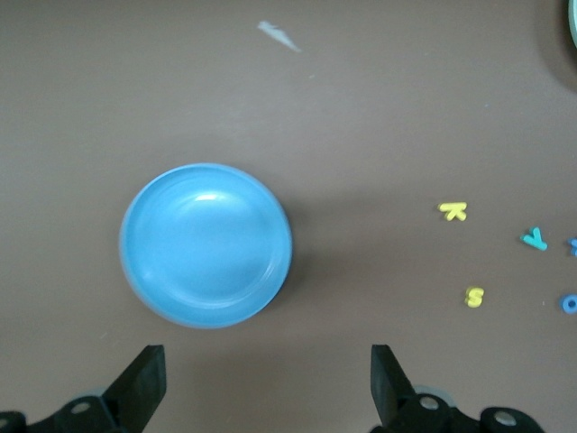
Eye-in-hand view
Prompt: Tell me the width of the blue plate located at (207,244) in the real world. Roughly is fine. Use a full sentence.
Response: The span of the blue plate located at (207,244) from edge to edge is 20 centimeters.

